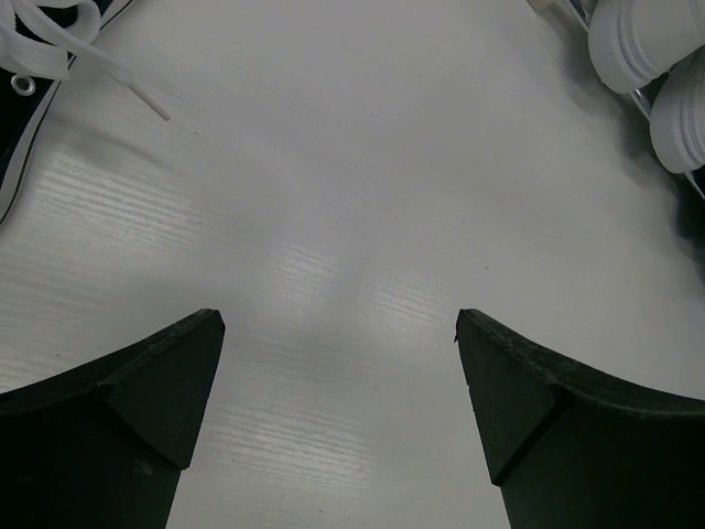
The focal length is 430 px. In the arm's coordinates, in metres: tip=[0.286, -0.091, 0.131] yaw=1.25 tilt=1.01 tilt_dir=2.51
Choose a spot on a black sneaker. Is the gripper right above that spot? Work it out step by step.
Black sneaker: pixel (35, 65)
Going straight down, the gripper lands at: (256, 306)
Offset right in the picture ≈ -0.094 m
Offset up in the picture ≈ 0.084 m
Picture right, in the arm's axes = (cos(yaw), sin(yaw)) = (cos(1.25), sin(1.25)) = (0.315, 0.949)
Picture up, in the arm's axes = (-sin(yaw), cos(yaw)) = (-0.949, 0.315)
Move = offset right · picture right + offset up · picture up = -0.094 · (0.315, 0.949) + 0.084 · (-0.949, 0.315) = (-0.109, -0.063) m
Target = tip + move = (0.286, -0.091) + (-0.109, -0.063) = (0.177, -0.154) m
Length of the move = √((-0.109)² + (-0.063)²) = 0.126 m
Lined up (within 0.02 m)? 0.126 ≥ 0.02, so no
